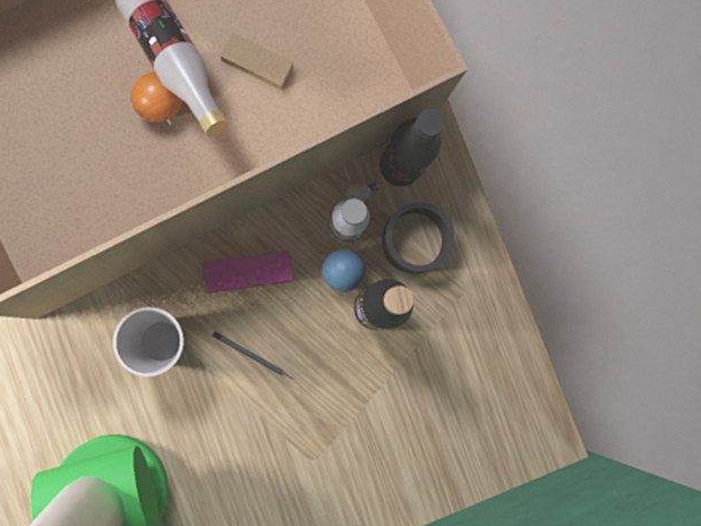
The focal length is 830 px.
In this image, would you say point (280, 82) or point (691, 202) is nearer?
point (280, 82)

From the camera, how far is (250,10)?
1.153m

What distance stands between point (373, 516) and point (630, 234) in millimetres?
982

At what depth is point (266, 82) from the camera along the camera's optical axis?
113.9 cm

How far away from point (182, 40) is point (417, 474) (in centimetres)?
64.1

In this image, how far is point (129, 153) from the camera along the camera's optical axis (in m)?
1.121

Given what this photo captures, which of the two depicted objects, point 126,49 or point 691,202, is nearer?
point 126,49

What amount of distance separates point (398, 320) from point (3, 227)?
54.1cm

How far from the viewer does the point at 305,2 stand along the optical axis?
116.0cm

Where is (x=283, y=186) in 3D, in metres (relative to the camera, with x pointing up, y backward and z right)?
(0.099, -1.073, -0.086)

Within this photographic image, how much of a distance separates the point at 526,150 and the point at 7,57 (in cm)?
107.9

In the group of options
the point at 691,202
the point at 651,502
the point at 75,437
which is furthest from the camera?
the point at 691,202

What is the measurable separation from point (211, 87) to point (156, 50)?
117 mm

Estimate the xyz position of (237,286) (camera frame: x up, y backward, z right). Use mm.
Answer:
(-30, -1091, -149)

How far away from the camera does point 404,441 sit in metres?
1.119

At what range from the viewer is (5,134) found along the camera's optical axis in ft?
3.639

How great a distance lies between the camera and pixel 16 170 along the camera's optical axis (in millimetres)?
1106

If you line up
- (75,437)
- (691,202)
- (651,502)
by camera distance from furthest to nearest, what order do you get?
(691,202) → (75,437) → (651,502)

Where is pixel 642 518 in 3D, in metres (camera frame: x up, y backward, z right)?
(-0.258, -0.841, 0.295)

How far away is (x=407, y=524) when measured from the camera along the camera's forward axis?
1109mm

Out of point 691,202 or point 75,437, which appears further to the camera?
point 691,202

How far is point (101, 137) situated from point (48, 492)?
0.464 m

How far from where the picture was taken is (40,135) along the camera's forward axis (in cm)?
111.3
